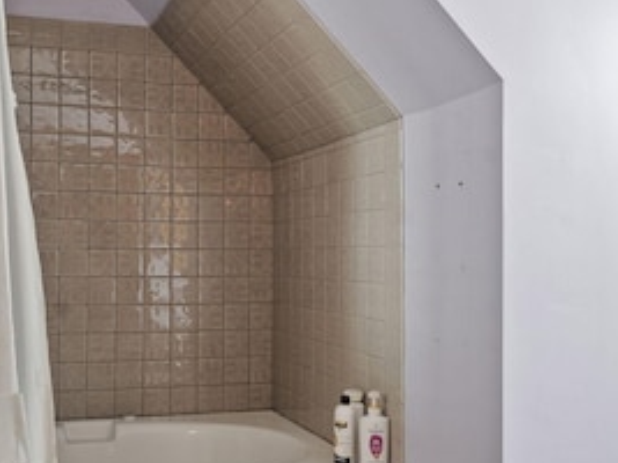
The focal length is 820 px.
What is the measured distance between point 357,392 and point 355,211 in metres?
0.58

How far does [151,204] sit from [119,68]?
55 cm

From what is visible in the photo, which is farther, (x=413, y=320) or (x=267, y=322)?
(x=267, y=322)

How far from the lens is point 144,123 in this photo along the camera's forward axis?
321cm

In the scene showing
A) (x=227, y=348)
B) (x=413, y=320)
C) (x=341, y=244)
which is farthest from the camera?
(x=227, y=348)

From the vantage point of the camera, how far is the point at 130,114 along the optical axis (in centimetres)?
319

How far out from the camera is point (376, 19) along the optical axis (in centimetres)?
208

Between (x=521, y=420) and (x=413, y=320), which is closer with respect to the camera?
(x=521, y=420)

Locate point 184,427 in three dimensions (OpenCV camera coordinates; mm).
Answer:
(-479, 747, 3068)

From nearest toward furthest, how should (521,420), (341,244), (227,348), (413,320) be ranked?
(521,420) < (413,320) < (341,244) < (227,348)

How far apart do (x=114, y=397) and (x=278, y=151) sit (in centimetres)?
116

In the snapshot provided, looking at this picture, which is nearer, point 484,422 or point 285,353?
point 484,422

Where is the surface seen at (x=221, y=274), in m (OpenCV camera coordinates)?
(-0.36, 0.18, 3.32)

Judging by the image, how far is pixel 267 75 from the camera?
280 cm

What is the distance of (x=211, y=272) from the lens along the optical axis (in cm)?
330

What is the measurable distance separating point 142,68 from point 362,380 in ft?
4.97

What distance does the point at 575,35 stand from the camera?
196cm

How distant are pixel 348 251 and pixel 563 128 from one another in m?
0.95

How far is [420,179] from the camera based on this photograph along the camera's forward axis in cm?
226

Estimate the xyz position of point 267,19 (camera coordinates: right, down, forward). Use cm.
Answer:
(-13, -64, 251)

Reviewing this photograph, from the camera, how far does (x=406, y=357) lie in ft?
7.59

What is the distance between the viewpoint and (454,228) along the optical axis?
207 cm

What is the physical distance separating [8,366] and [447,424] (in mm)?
1091
